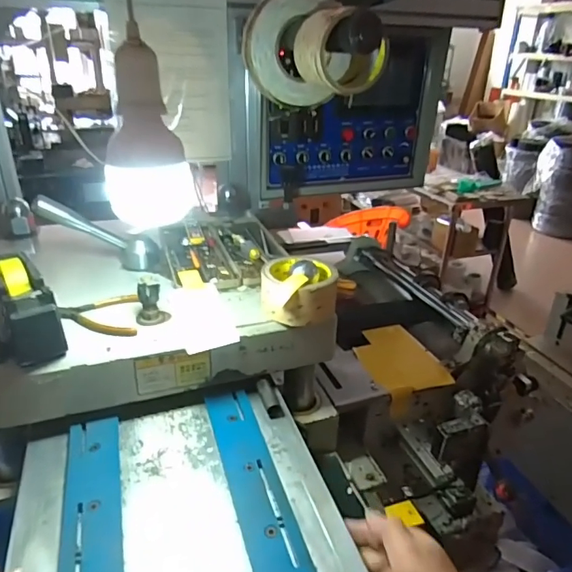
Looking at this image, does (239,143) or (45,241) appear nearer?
(45,241)

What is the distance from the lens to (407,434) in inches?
28.55

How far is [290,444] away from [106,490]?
192 millimetres

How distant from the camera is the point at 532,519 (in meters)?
1.50

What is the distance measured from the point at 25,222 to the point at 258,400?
1.696 ft

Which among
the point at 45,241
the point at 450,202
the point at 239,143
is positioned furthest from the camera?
the point at 450,202

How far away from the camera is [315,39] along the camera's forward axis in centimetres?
53.5

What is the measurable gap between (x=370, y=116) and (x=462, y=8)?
332 mm

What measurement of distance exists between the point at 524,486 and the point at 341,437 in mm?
1055

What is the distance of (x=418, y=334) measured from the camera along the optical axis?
2.969ft

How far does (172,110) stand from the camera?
0.90 metres

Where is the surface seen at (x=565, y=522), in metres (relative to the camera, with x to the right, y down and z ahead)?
(0.812, 0.689, 1.387)

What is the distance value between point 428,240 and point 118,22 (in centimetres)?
224.5

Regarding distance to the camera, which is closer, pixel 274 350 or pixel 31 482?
pixel 31 482

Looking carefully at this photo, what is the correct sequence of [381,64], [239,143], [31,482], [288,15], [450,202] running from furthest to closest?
[450,202]
[239,143]
[288,15]
[381,64]
[31,482]

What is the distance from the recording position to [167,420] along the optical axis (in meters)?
0.56

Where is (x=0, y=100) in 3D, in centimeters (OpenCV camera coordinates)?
(-48.6, -31.5, 81.0)

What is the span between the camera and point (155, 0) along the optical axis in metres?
0.81

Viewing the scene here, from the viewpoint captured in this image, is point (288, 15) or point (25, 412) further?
point (288, 15)

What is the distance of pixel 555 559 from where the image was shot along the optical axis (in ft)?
4.70

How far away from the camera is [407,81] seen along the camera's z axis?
1050 mm

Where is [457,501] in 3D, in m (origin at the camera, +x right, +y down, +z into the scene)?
(0.225, 0.282, 0.625)

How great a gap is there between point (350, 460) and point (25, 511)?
436 mm
